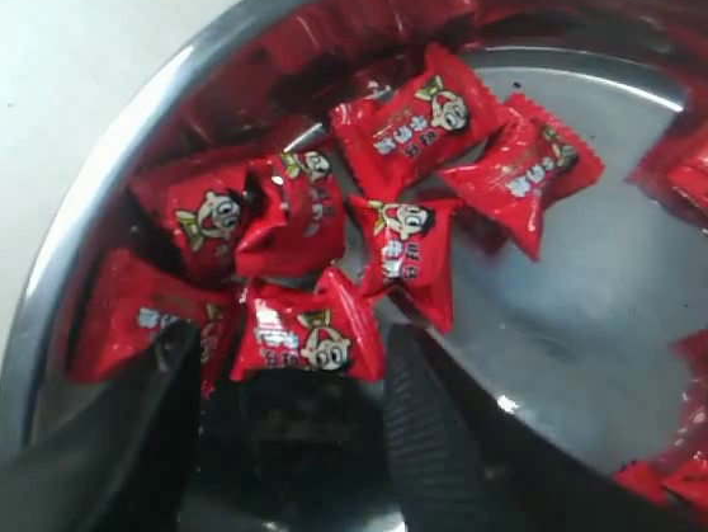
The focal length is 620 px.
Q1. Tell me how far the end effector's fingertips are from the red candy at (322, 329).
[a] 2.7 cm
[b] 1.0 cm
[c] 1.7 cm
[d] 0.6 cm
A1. [a] 2.7 cm

